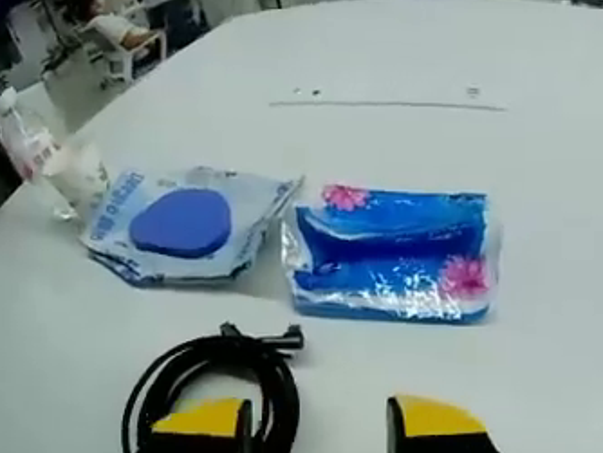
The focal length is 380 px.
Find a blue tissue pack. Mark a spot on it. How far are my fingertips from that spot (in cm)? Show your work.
Where the fingertips would meet: pixel (341, 385), depth ≈ 12.8 cm
Blue tissue pack: pixel (369, 253), depth ≈ 24.2 cm
Forward = object depth - fingertip depth = 24.2 - 12.8 = 11.4 cm
Right of the fingertips ≈ 2.7 cm
Down from the fingertips ≈ -4.0 cm
Distance = √(forward² + right² + down²) = √(11.4² + 2.7² + (-4.0)²) = 12.4 cm
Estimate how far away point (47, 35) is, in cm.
372.8
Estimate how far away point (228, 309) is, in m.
0.26
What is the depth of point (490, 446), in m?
0.07
